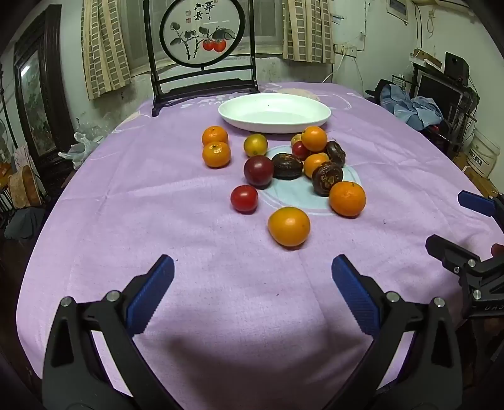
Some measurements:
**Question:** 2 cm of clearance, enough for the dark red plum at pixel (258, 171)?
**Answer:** no

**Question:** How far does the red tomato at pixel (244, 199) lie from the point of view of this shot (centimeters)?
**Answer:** 20.7 cm

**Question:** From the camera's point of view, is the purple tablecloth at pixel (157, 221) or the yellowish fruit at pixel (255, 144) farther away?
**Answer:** the yellowish fruit

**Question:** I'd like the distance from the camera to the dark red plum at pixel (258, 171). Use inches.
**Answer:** 9.1 in

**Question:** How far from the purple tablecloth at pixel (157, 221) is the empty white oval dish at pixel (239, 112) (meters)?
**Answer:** 0.346 m

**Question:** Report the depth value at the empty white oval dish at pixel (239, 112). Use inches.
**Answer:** 17.5 in

